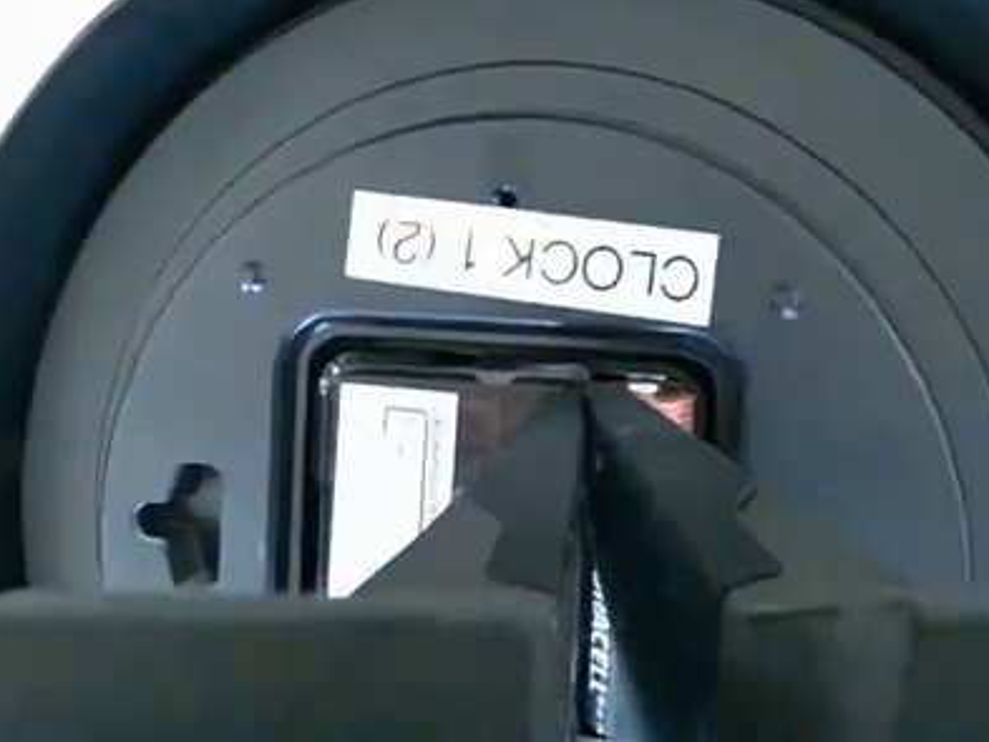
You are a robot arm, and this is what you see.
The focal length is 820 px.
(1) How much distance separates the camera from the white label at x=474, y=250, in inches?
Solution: 4.7 in.
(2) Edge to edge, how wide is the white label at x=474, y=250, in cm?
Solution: 1.3 cm.
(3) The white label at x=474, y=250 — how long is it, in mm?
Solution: 53 mm.
